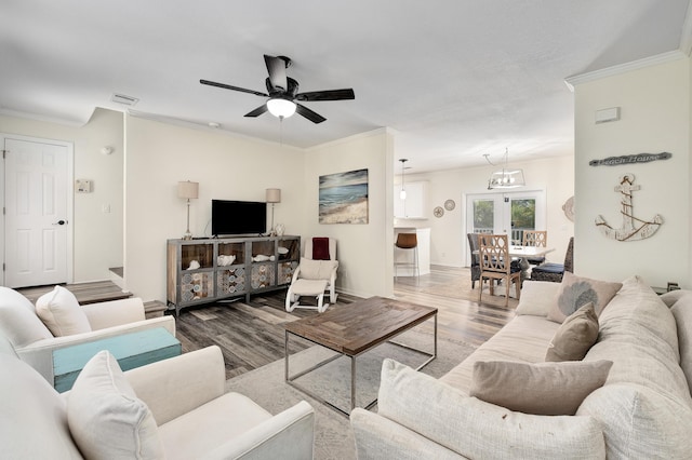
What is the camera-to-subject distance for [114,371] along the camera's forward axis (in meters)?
1.04

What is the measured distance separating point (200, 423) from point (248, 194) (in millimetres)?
4248

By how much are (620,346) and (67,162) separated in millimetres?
6409

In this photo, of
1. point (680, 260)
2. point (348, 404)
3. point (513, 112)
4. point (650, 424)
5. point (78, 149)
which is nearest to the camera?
point (650, 424)

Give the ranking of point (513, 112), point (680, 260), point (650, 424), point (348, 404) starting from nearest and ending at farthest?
point (650, 424), point (348, 404), point (680, 260), point (513, 112)

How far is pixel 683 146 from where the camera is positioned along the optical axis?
2.61 m

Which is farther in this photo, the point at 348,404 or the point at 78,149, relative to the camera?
the point at 78,149

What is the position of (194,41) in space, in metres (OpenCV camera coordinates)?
(-1.18, -1.46, 2.46)

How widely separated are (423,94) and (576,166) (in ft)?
5.58

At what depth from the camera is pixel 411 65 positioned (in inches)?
112

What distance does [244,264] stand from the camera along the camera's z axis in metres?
4.69

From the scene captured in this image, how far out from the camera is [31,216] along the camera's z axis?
443 centimetres

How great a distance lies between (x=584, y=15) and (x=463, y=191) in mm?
6190

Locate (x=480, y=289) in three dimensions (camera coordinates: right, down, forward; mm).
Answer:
(2038, 908, 4801)

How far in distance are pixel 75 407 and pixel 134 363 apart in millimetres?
987

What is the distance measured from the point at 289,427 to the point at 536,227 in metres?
7.45

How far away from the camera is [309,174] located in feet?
19.5

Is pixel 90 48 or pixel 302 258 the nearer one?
pixel 90 48

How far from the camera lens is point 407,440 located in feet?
3.07

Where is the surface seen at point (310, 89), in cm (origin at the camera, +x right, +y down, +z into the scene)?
(-37, -147, 331)

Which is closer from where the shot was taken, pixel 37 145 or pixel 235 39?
pixel 235 39

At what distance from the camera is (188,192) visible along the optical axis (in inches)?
168

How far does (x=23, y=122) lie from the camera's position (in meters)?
4.32
